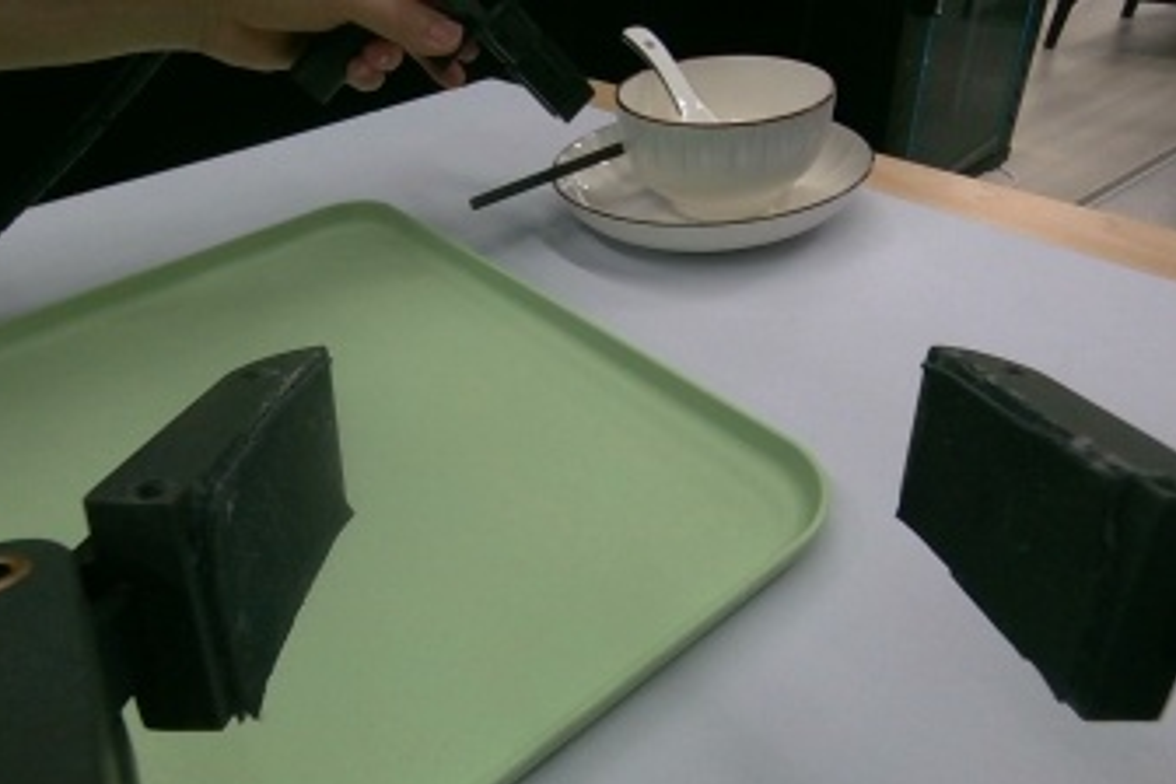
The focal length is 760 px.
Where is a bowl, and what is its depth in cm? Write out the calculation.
Pixel: (726, 166)
Edge pixels: (624, 138), (824, 138)
Size in pixels = 824 - 624 = 200 px
Real size ~ 9.9 cm
Distance from the camera = focal length * real size / size in pixels = 760 * 9.9 / 200 = 37.6 cm
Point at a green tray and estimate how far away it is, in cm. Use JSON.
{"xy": [582, 502], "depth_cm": 26.6}
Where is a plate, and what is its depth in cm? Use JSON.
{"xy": [659, 232], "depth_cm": 37.9}
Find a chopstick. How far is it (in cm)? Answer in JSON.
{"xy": [505, 194], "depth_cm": 44.3}
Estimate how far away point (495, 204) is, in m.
0.488
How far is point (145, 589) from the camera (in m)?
0.069
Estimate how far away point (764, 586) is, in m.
0.231
